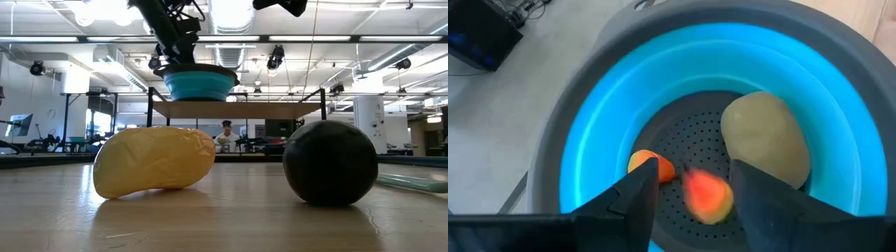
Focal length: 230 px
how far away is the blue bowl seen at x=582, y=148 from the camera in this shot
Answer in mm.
162 mm
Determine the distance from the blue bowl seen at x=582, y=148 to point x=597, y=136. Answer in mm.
15 mm
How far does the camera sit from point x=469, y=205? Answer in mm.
1523 mm
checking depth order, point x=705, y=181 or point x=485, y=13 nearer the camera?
point x=705, y=181
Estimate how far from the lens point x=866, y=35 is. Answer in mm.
347 mm
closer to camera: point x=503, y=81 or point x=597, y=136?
point x=597, y=136
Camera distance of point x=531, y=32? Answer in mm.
2087 mm
